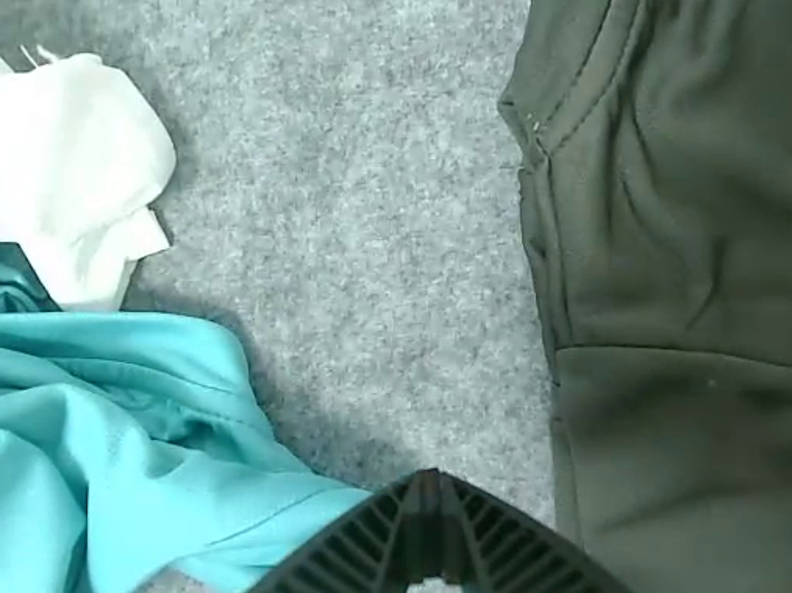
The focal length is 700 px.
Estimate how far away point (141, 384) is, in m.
0.202
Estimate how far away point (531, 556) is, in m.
0.104
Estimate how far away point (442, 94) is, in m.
0.197
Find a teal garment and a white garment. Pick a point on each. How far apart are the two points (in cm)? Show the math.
Teal garment: pixel (96, 447), depth ~ 17.2 cm
White garment: pixel (72, 167), depth ~ 18.6 cm
Offset in the image plane ~ 7.3 cm
Depth offset = 18.6 - 17.2 = 1.4 cm
Distance = sqrt(offset in the image plane**2 + depth offset**2) = sqrt(7.3**2 + 1.4**2) = 7.4 cm
